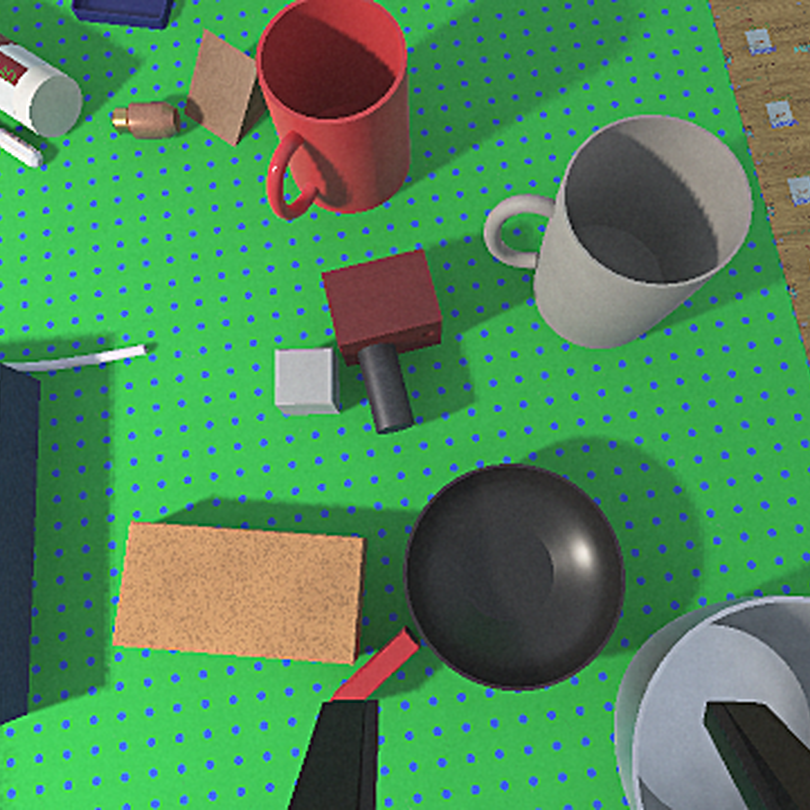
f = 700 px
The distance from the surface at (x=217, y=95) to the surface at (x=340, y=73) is 9 centimetres.
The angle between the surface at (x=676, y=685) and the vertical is 90 deg.
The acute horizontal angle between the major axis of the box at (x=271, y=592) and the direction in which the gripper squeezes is 4 deg.
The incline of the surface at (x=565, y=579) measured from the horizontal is 26 deg.
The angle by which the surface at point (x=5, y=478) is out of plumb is 1 deg.
